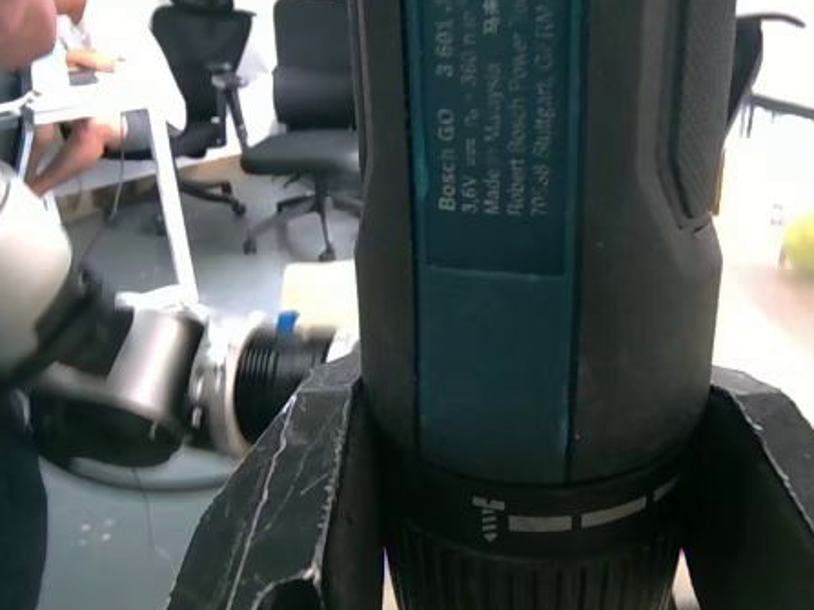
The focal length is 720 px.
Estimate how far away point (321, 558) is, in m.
0.058
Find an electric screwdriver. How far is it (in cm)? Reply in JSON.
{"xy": [541, 6], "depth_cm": 5.8}
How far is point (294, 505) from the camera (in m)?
0.062
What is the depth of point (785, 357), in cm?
50.7
